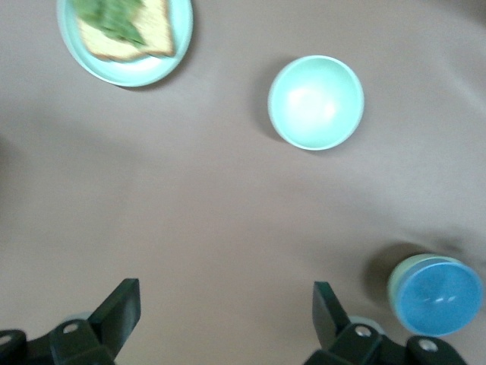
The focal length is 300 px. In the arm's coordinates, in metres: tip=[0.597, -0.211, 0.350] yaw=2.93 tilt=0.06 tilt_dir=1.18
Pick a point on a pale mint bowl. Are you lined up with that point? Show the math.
Pale mint bowl: at (317, 103)
Spot straight below the gripper: (241, 190)
Offset right in the picture ≈ 0.123 m
Offset up in the picture ≈ 0.144 m
Picture right, in the arm's axes = (cos(yaw), sin(yaw)) = (cos(2.93), sin(2.93)) = (-0.978, 0.210)
Picture up, in the arm's axes = (-sin(yaw), cos(yaw)) = (-0.210, -0.978)
Move = offset right × picture right + offset up × picture up = 0.123 × (-0.978, 0.210) + 0.144 × (-0.210, -0.978) = (-0.151, -0.115) m
Target = tip + move = (0.597, -0.211) + (-0.151, -0.115) = (0.446, -0.326) m
Distance to move = √((-0.151)² + (-0.115)²) = 0.190 m
Lined up (within 0.02 m)? 0.190 ≥ 0.02, so no
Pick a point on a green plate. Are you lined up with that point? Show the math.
Green plate: at (115, 76)
Spot straight below the gripper: (241, 190)
Offset right in the picture ≈ -0.201 m
Offset up in the picture ≈ 0.192 m
Picture right, in the arm's axes = (cos(yaw), sin(yaw)) = (cos(2.93), sin(2.93)) = (-0.978, 0.210)
Picture up, in the arm's axes = (-sin(yaw), cos(yaw)) = (-0.210, -0.978)
Move = offset right × picture right + offset up × picture up = -0.201 × (-0.978, 0.210) + 0.192 × (-0.210, -0.978) = (0.156, -0.230) m
Target = tip + move = (0.597, -0.211) + (0.156, -0.230) = (0.753, -0.441) m
Distance to move = √(0.156² + (-0.230)²) = 0.278 m
Lined up (within 0.02 m)? 0.278 ≥ 0.02, so no
